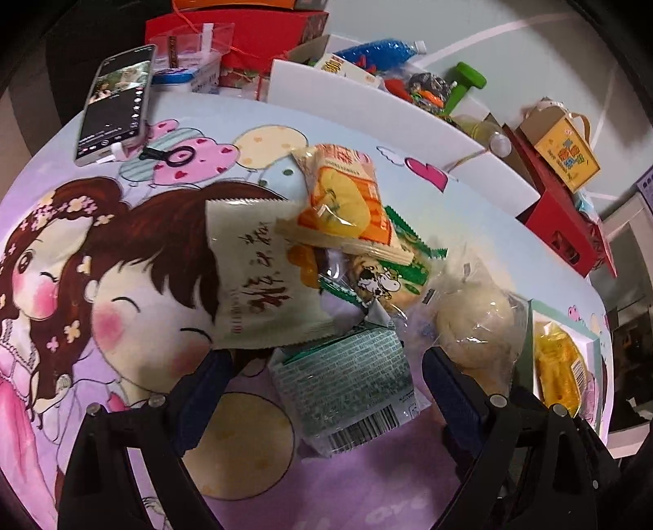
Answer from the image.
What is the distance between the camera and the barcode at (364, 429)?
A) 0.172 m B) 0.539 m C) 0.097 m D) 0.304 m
C) 0.097 m

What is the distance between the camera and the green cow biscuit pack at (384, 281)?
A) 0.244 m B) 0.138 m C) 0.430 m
B) 0.138 m

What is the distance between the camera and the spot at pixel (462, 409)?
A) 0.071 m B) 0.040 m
A) 0.071 m

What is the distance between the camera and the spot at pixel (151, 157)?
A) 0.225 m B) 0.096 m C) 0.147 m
C) 0.147 m

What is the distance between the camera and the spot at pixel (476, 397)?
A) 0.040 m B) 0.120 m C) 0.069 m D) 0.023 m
C) 0.069 m

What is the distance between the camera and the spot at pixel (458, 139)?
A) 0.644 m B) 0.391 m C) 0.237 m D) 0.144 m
C) 0.237 m

